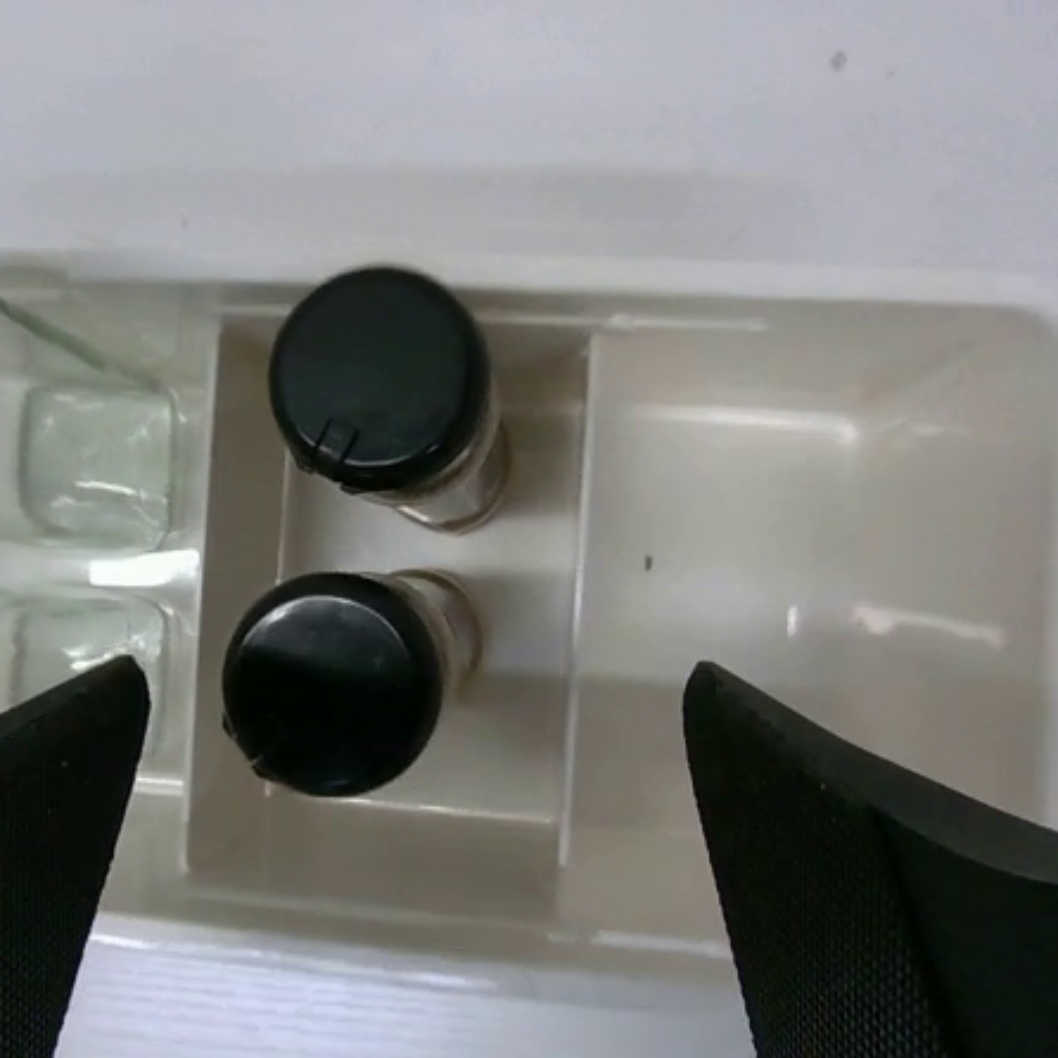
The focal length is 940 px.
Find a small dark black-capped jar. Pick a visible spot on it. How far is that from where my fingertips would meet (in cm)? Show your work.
Where the fingertips would meet: pixel (411, 682), depth ≈ 14.9 cm
Small dark black-capped jar: pixel (383, 385), depth ≈ 16.5 cm
Ahead = object depth - fingertip depth = 16.5 - 14.9 = 1.6 cm
Right of the fingertips ≈ -0.6 cm
Down from the fingertips ≈ -5.0 cm
Total distance = √(ahead² + right² + down²) = √(1.6² + (-0.6)² + (-5.0)²) = 5.3 cm
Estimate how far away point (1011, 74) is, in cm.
25.7
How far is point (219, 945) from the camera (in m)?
0.186
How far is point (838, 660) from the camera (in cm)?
25.8
